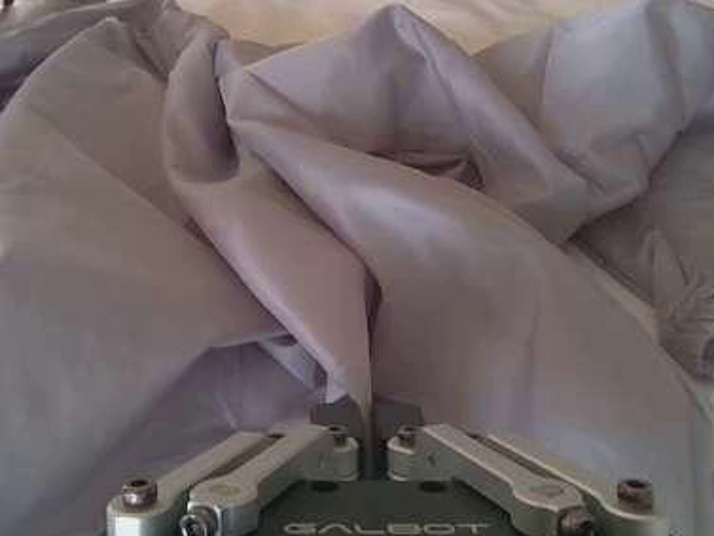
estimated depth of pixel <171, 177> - 336 mm
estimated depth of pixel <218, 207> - 301 mm
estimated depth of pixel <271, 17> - 662 mm
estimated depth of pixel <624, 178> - 337 mm
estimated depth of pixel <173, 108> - 383 mm
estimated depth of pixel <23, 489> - 226 mm
